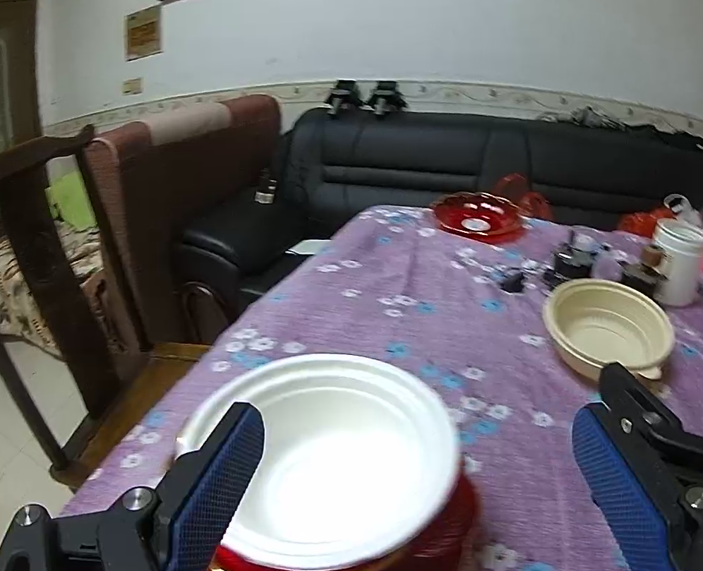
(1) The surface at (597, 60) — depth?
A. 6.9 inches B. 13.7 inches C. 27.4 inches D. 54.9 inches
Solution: D
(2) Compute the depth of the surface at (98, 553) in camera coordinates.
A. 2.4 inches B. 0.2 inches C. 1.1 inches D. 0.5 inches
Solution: A
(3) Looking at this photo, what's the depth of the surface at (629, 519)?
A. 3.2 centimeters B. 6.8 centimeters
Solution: B
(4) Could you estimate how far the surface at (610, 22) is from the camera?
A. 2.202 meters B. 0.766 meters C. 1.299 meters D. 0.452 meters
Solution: C
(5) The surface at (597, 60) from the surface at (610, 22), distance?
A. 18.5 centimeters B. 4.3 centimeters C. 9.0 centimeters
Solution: A
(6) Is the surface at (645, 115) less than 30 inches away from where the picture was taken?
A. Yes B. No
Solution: B
